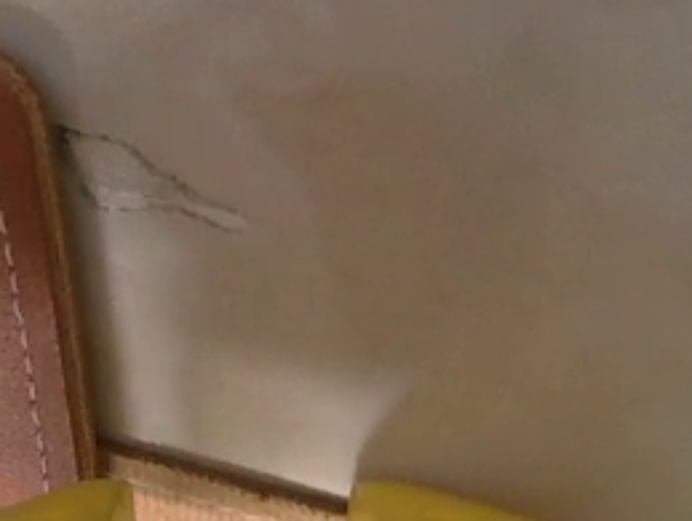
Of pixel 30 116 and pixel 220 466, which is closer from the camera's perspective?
pixel 30 116

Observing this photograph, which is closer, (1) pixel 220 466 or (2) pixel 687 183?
(2) pixel 687 183

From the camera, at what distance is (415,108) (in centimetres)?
7.0

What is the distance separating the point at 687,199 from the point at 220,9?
0.03m

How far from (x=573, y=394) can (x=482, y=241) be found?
0.01 m

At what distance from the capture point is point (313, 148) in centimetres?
7.4

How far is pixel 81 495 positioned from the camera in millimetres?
86

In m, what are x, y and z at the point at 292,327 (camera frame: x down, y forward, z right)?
(0.005, 0.085, -0.004)

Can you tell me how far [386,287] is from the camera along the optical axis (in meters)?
0.08

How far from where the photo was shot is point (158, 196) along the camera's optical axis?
0.08m

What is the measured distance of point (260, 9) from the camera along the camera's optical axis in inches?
2.71

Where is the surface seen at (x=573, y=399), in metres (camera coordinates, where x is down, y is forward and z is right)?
(0.010, 0.082, 0.017)

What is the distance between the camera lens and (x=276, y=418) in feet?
0.30

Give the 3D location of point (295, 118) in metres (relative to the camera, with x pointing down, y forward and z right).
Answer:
(-0.010, 0.073, -0.004)

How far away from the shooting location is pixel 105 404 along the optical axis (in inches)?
3.81

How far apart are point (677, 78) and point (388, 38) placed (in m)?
0.02

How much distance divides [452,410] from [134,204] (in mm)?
30

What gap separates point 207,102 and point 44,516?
0.04m

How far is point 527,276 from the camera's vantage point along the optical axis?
7.6cm
